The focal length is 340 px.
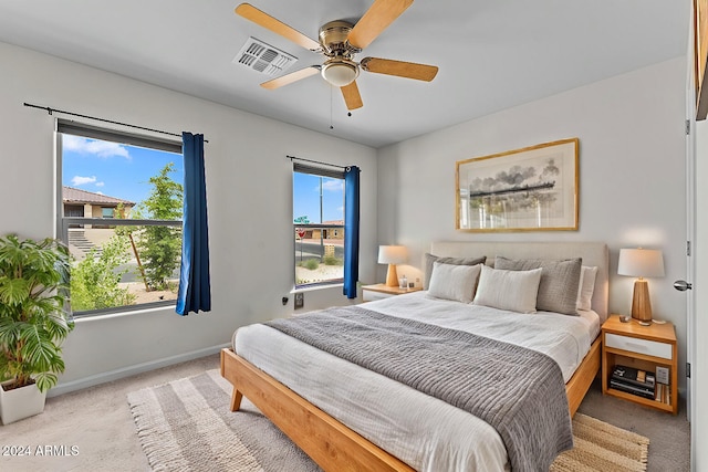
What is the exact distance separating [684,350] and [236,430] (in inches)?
128

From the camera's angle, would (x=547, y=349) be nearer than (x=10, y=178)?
Yes

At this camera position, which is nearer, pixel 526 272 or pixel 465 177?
pixel 526 272

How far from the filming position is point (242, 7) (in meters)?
1.56

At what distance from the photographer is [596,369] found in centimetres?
252

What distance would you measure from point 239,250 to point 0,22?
2299mm

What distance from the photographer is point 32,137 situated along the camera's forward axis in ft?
8.01

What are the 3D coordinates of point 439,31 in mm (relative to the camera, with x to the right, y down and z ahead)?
(562, -1341, 2201)

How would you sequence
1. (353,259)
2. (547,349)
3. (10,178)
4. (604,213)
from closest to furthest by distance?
1. (547,349)
2. (10,178)
3. (604,213)
4. (353,259)

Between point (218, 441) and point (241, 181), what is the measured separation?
2404mm

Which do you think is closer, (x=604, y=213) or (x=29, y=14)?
(x=29, y=14)

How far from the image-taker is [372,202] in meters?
4.92

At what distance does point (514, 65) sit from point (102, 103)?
330cm

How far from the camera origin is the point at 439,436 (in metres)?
1.19

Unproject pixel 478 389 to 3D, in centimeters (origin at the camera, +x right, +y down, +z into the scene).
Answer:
(51, 63, 137)

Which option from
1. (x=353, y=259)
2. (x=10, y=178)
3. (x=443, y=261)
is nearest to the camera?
(x=10, y=178)

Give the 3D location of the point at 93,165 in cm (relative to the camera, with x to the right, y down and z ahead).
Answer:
(-218, -59, 282)

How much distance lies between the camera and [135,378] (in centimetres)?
282

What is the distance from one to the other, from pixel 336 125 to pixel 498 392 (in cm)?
339

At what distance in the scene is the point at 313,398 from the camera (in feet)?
5.49

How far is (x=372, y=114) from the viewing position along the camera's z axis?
3.65m

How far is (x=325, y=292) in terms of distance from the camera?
4340mm

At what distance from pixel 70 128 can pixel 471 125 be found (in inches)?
148
